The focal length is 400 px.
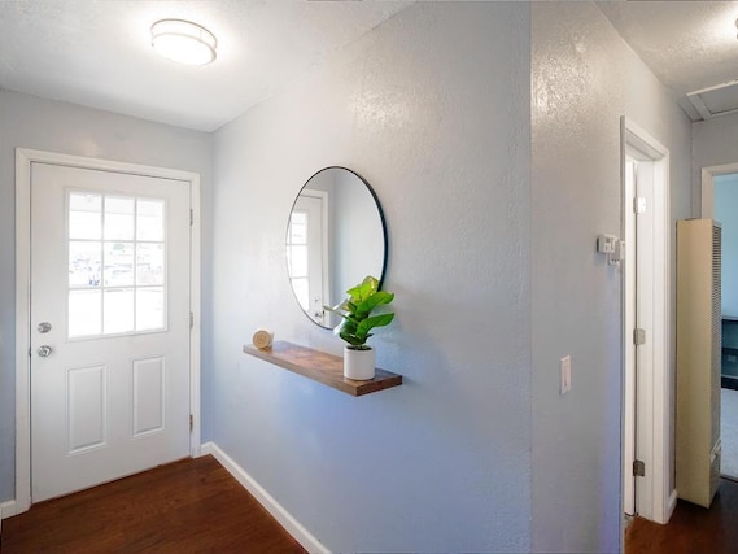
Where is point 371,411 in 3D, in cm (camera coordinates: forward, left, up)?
(162, -1, -55)

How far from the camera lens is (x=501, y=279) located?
1.22 m

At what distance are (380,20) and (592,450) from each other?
1829 mm

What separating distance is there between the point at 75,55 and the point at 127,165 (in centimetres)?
79

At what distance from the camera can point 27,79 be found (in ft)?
6.55

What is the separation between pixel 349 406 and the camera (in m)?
1.73

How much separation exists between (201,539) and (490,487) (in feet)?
5.17

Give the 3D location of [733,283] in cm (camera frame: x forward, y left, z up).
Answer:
(475, -415, -7)

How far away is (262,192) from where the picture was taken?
231 centimetres

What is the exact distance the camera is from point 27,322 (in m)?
2.17

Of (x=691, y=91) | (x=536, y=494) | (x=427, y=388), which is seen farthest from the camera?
(x=691, y=91)

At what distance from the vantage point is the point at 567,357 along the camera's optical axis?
1346mm

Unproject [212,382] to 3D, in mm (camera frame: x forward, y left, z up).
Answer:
(2845, 1146, -764)

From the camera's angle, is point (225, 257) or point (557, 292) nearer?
point (557, 292)

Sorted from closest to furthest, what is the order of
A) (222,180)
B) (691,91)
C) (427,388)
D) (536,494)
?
(536,494)
(427,388)
(691,91)
(222,180)

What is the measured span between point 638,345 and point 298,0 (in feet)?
7.79

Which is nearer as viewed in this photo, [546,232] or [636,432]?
[546,232]

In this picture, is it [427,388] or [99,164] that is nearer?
[427,388]

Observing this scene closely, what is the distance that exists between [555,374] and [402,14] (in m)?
1.39

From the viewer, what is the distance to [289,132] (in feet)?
6.88

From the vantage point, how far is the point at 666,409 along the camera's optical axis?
2.25 meters

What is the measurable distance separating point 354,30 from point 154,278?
77.5 inches

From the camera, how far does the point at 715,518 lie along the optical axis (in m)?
2.30
